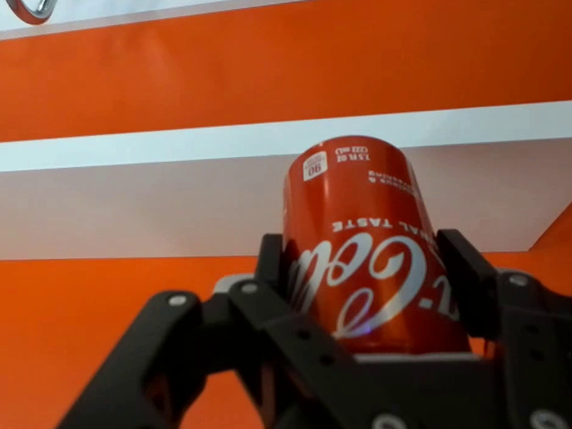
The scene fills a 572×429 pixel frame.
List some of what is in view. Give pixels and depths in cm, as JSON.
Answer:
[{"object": "can", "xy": [360, 195], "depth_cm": 15.0}]

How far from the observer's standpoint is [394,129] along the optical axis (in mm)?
281

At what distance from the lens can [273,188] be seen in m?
0.329

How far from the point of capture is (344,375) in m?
0.083

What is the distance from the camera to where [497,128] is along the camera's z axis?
0.269 m

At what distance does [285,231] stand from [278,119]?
0.436 metres

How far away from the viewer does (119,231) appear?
0.423 meters

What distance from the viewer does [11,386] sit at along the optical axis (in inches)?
18.37

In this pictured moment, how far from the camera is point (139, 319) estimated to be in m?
0.109

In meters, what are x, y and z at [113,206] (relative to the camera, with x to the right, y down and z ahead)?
(-0.143, -0.007, 0.371)

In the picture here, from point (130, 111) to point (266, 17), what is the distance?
24.1cm

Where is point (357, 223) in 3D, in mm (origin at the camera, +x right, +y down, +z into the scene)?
(22, 3, 141)

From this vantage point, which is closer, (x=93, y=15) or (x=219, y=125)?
(x=219, y=125)

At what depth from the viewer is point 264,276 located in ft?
0.431

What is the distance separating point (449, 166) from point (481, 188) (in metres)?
0.042

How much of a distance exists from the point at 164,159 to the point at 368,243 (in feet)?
0.665

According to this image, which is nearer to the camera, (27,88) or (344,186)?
(344,186)

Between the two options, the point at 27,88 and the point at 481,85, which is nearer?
the point at 481,85
